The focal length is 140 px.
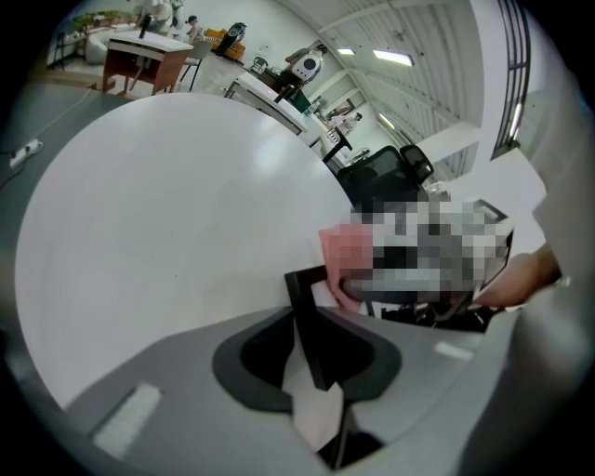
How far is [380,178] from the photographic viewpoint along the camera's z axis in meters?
1.06

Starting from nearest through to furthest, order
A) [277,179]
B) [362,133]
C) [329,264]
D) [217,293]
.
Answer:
[217,293] → [329,264] → [277,179] → [362,133]

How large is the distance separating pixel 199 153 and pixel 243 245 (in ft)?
0.31

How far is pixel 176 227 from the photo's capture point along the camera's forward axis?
2.84 inches

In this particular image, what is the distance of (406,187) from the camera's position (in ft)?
3.26

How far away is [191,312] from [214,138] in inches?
6.18

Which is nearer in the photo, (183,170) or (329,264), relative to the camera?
(183,170)

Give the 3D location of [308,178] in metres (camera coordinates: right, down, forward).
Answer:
(0.013, -0.102, 0.232)

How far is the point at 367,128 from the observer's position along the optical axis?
427.8cm

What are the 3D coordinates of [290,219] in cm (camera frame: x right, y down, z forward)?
(-1.2, -1.9, 15.7)

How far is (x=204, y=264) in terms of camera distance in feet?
0.26

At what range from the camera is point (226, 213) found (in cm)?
10.2

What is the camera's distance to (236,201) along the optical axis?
113 mm

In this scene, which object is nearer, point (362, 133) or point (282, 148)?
point (282, 148)

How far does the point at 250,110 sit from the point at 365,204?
1.08 m

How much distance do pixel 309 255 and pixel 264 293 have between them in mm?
71

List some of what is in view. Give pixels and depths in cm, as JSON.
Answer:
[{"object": "cloth", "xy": [339, 256], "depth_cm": 13.1}]

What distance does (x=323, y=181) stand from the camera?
0.925 ft
